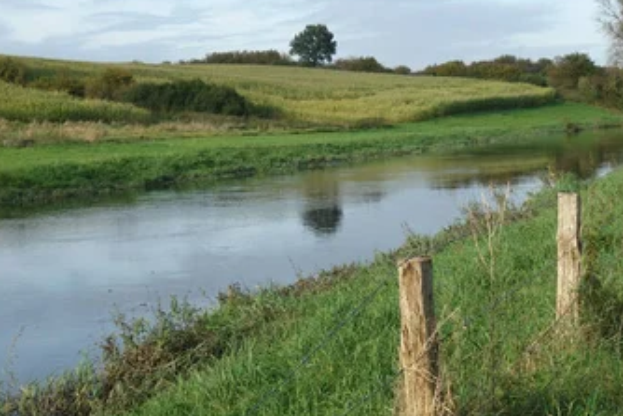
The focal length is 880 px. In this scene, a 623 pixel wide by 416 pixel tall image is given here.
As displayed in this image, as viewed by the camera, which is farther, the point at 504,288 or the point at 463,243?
the point at 463,243

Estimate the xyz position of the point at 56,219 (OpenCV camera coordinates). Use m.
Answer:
(-5.68, 0.27, 20.36)

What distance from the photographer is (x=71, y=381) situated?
7833 mm

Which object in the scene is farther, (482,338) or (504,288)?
(504,288)

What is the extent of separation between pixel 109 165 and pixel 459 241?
17.5 metres

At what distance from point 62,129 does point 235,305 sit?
1056 inches

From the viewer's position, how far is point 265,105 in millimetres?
55134

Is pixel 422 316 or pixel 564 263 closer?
pixel 422 316

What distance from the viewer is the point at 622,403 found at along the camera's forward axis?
4434 millimetres

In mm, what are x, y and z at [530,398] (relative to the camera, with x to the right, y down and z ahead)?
(1124, 977, 4375)

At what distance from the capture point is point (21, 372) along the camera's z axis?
865 cm

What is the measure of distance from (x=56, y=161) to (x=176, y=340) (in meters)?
20.3

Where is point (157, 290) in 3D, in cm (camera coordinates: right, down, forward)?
(-209, 113, 1220)

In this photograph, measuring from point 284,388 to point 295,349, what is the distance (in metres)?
1.21

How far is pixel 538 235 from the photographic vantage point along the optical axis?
1237cm

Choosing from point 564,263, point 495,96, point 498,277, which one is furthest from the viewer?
point 495,96

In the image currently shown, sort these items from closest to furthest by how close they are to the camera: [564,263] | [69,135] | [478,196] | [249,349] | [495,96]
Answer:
1. [564,263]
2. [249,349]
3. [478,196]
4. [69,135]
5. [495,96]

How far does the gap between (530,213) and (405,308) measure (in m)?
13.2

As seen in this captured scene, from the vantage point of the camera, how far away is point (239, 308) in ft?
32.2

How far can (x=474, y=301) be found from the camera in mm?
7994

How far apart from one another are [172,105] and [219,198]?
90.4ft

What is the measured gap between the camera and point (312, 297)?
10.3 meters

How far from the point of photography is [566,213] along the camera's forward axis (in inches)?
231
